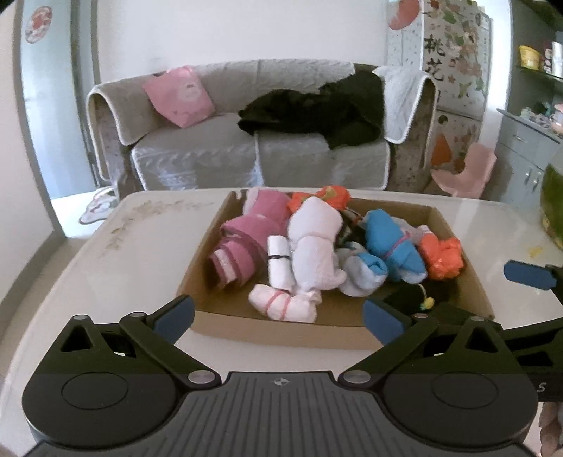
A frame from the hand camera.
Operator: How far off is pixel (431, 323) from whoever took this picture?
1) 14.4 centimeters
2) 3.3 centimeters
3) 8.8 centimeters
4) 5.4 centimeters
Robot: 3)
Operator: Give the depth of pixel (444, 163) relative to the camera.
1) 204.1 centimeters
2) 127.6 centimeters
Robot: 2)
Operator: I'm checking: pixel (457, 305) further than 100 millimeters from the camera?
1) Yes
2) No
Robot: 1)
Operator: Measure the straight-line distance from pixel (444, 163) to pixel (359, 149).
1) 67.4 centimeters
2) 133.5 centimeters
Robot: 1)
